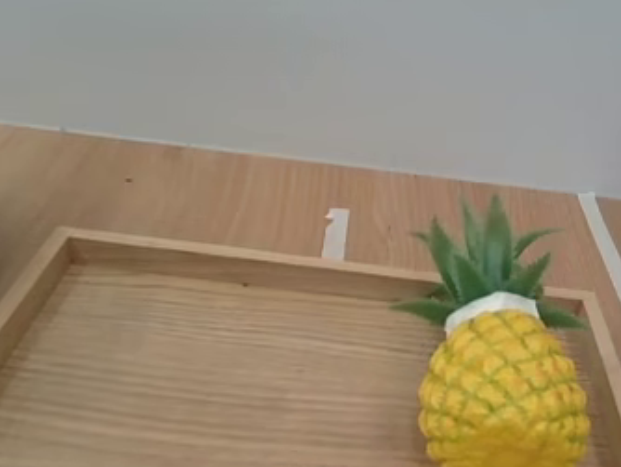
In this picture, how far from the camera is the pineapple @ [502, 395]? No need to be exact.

About 22cm.

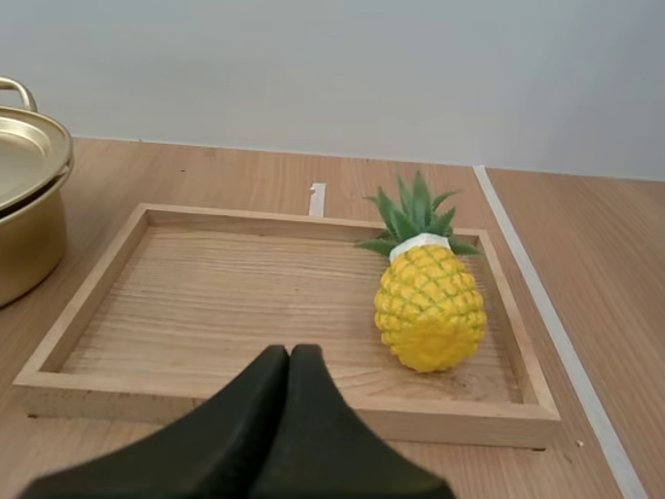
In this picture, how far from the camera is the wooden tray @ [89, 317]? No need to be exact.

About 28cm.

